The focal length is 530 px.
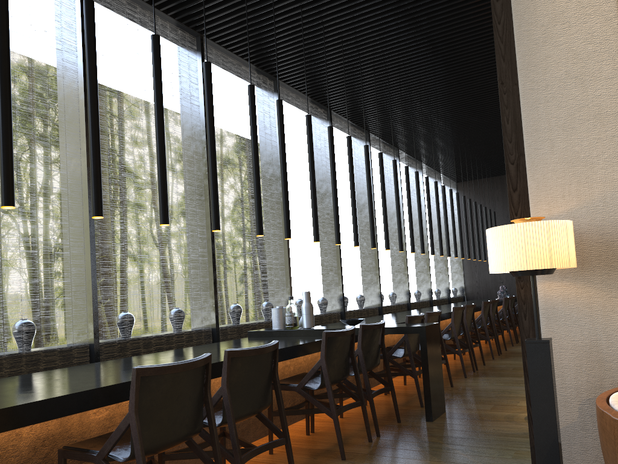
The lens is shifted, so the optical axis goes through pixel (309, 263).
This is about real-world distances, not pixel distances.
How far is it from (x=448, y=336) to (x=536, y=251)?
4464 millimetres

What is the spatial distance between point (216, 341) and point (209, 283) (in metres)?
0.61

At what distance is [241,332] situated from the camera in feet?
19.8

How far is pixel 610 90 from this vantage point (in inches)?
102

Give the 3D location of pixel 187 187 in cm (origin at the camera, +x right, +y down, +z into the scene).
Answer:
(-124, -78, 547)

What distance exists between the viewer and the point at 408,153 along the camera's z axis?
11.4 metres

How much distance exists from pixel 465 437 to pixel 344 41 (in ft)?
14.8

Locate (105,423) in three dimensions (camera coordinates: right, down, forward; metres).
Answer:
(-1.10, 0.87, 2.89)

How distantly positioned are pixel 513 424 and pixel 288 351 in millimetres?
1787

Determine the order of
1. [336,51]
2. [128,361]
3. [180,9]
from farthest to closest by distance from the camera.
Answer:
[336,51] → [180,9] → [128,361]

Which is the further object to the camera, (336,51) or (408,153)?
(408,153)

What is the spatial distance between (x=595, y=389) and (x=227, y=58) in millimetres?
5281

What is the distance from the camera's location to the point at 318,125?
27.7 feet

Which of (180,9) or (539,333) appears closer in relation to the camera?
(539,333)

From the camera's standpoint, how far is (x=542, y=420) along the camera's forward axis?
2.40m

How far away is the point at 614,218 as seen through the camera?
8.44 feet

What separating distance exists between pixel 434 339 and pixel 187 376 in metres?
2.64

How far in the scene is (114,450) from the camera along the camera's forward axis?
227 cm

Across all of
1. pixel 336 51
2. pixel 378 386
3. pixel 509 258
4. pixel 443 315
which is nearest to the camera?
pixel 509 258

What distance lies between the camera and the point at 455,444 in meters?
3.61

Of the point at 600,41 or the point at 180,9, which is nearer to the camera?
the point at 600,41

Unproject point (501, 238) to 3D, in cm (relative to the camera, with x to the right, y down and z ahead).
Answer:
(86, -11, 239)

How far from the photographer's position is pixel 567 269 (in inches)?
105
